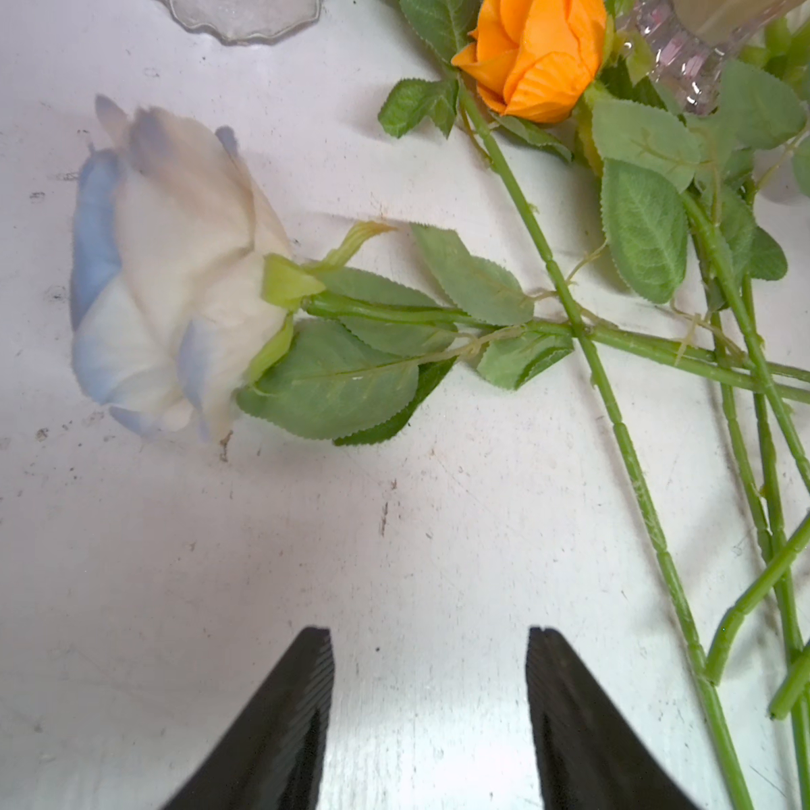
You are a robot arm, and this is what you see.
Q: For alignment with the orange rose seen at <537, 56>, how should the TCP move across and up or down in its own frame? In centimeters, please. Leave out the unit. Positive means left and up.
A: [-4.3, 12.0]
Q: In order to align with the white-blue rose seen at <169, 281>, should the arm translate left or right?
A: left
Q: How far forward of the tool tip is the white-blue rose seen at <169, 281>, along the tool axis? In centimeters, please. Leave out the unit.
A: 3.3
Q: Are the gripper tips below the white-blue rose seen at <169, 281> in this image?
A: yes
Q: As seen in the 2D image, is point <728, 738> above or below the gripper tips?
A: below
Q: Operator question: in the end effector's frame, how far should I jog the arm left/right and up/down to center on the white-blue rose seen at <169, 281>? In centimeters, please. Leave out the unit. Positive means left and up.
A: [5.4, 6.6]
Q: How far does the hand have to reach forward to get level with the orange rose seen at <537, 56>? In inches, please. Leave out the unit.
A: 5.9
